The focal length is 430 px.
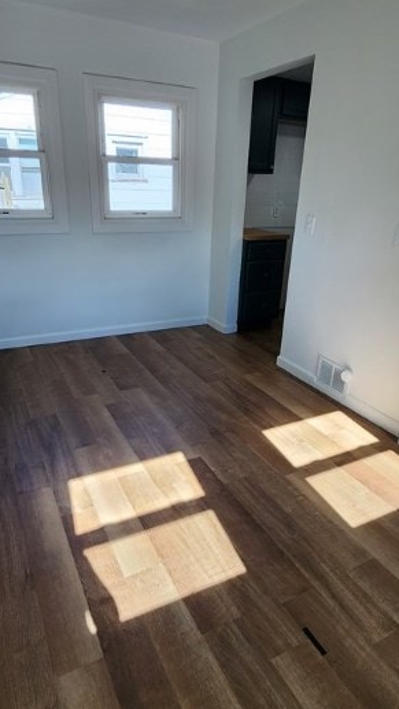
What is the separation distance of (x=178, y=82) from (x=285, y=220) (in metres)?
1.99

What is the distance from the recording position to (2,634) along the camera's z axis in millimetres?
1385

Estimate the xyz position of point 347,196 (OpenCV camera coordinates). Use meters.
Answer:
(0.94, -0.99, 2.80)

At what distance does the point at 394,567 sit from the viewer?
1.70 meters

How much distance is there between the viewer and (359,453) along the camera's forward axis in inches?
96.6

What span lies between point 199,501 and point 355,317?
1634 millimetres

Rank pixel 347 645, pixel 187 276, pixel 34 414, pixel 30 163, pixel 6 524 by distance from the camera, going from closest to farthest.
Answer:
pixel 347 645, pixel 6 524, pixel 34 414, pixel 30 163, pixel 187 276

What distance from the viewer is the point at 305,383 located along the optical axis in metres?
3.34

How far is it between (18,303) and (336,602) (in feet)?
10.7

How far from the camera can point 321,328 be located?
317cm

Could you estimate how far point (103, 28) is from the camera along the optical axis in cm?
338

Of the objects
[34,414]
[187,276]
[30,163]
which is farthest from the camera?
[187,276]

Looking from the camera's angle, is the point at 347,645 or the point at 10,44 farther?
the point at 10,44

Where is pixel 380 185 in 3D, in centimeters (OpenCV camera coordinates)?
(106, -97, 257)

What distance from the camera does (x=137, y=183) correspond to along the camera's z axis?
3.92 metres

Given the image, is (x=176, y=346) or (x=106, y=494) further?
(x=176, y=346)

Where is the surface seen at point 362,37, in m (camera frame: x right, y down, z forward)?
(0.93, -1.79, 2.55)

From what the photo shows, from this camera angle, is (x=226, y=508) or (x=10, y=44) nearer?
(x=226, y=508)

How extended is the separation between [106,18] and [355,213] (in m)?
2.40

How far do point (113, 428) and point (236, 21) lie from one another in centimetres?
308

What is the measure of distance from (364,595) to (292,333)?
2.17m

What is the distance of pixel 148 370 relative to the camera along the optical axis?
3.45 metres

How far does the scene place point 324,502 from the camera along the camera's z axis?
204cm
